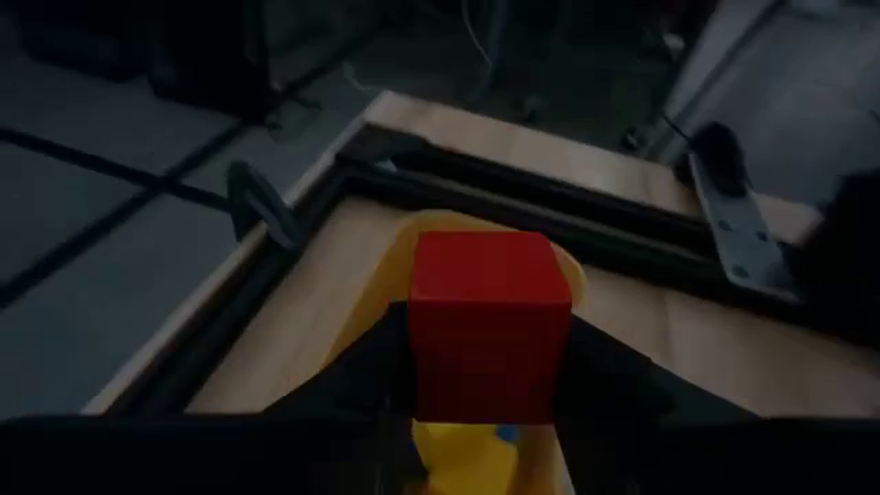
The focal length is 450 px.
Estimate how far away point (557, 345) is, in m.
0.09
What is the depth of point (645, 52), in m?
2.65
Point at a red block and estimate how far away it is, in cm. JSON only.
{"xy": [490, 296], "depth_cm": 8.2}
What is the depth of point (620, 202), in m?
0.36
